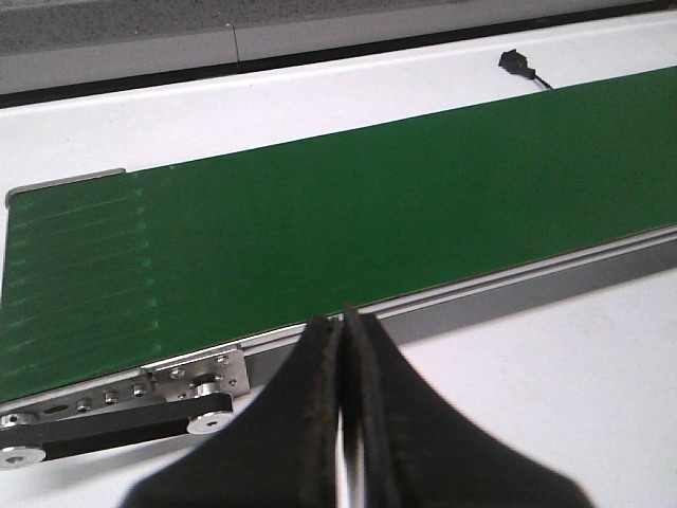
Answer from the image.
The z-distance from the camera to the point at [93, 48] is 19.3 inches.
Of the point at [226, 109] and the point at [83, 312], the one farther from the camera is the point at [226, 109].
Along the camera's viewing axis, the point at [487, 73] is 22.1 inches out.
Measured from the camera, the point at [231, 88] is 21.0 inches away.
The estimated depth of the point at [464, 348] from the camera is 14.5 inches.
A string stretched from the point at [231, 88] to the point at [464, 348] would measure 13.6 inches.
